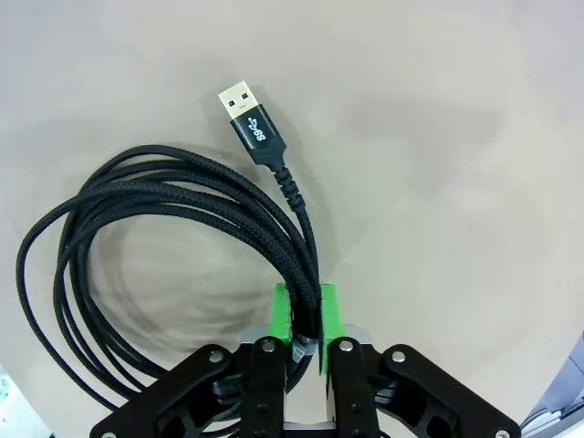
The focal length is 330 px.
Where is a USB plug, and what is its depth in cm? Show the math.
Pixel: (258, 134)
Edges: (239, 138), (270, 119)
Apparent size = √((270 − 239)² + (138 − 119)²) = 36 px
Actual size ≈ 1.4 cm
Depth = focal length × actual size / apparent size = 330 × 1.4 / 36 = 12.8 cm
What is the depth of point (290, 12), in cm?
12.5
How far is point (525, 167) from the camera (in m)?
0.161
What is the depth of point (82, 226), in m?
0.144
